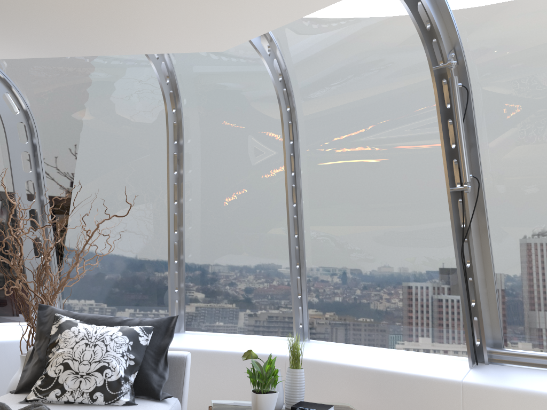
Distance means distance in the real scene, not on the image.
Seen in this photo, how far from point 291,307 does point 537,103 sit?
280cm

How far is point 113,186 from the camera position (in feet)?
16.0

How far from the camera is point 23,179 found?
15.9 ft

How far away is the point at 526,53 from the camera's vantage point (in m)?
3.23

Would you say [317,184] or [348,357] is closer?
[348,357]

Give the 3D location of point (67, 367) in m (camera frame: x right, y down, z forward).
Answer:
(-1.23, 0.97, 2.81)

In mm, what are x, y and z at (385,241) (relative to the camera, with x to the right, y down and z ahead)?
(965, 310, 4067)

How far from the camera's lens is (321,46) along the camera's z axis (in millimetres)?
3909

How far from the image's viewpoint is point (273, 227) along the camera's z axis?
4.69 meters

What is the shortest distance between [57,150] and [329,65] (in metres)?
2.94

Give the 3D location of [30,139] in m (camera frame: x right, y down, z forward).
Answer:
(-2.53, -0.68, 4.93)

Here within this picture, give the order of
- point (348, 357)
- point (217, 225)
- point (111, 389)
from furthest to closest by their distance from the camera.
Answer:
point (217, 225), point (348, 357), point (111, 389)

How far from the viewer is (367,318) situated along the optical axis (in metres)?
4.26

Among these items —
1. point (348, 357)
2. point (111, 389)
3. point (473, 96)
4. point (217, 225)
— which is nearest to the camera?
point (111, 389)

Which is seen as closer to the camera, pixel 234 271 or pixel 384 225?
pixel 384 225

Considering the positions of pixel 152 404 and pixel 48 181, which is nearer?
pixel 152 404

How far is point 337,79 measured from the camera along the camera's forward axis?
13.4 ft

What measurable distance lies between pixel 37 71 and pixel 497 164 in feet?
13.7

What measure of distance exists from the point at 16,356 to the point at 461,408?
381 centimetres

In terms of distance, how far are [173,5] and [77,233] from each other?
2.92 m

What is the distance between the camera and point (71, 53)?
12.0 ft

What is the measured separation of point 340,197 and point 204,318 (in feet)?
6.22

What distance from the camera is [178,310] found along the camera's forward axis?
486cm
